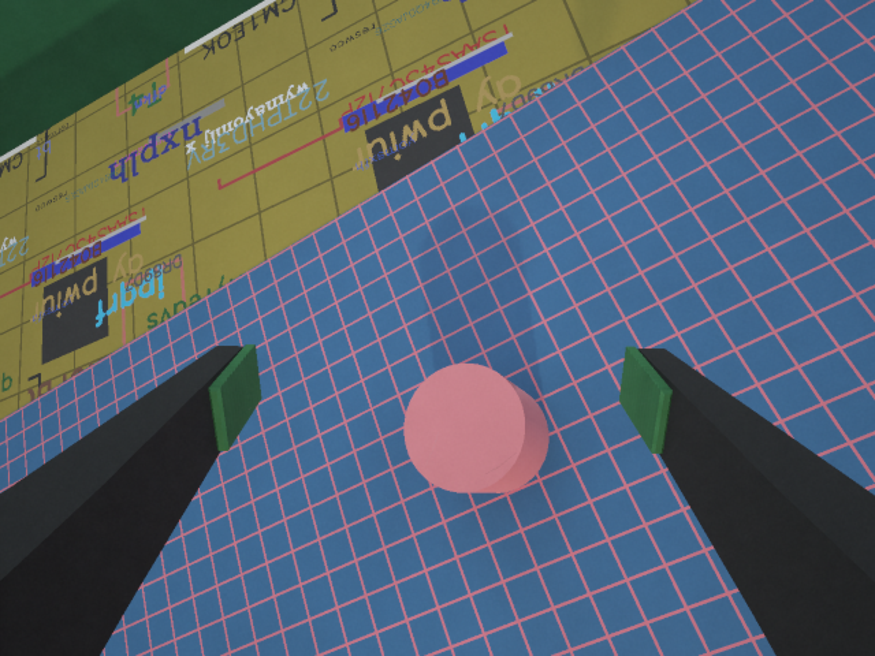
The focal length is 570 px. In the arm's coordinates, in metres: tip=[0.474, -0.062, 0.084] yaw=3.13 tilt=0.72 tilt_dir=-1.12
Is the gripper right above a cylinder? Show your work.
Cylinder: at (475, 431)
Going straight down, the gripper lands at: (501, 405)
Gap right in the picture: about -0.007 m
Gap up in the picture: about -0.007 m
Picture right, in the arm's axes = (cos(yaw), sin(yaw)) = (cos(3.13), sin(3.13)) = (-1.000, 0.012)
Picture up, in the arm's axes = (-sin(yaw), cos(yaw)) = (-0.012, -1.000)
Move = gap right * picture right + gap up * picture up = -0.007 * (-1.000, 0.012) + (-0.007) * (-0.012, -1.000) = (0.007, 0.007) m
Target = tip + move = (0.474, -0.062) + (0.007, 0.007) = (0.481, -0.055) m
Distance to move = sqrt(0.007^2 + 0.007^2) = 0.010 m
Lined up (within 0.02 m)? 0.010 < 0.02, so yes
